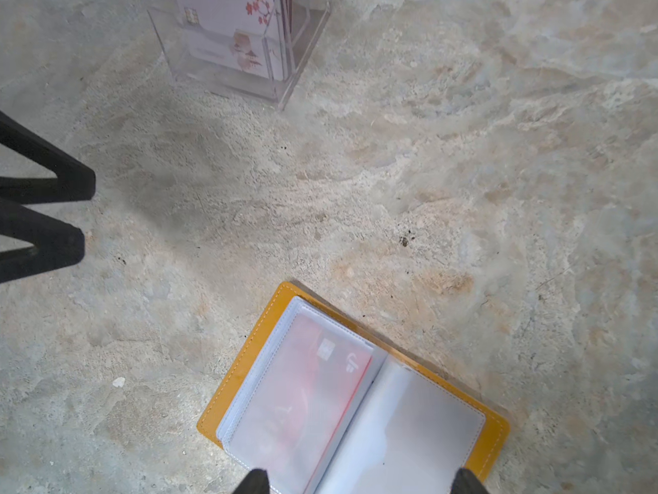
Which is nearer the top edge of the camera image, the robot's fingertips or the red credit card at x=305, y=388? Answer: the red credit card at x=305, y=388
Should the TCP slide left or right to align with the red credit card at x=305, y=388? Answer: left
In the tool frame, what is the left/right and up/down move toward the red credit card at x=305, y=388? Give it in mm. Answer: 26mm to the left; 50mm down
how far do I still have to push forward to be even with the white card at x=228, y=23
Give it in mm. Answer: approx. 242mm
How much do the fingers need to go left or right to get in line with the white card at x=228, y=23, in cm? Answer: 8.7cm to the left
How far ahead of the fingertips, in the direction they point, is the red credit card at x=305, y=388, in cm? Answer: approx. 9.6cm
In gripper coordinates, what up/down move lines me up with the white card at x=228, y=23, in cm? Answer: 14.2cm up
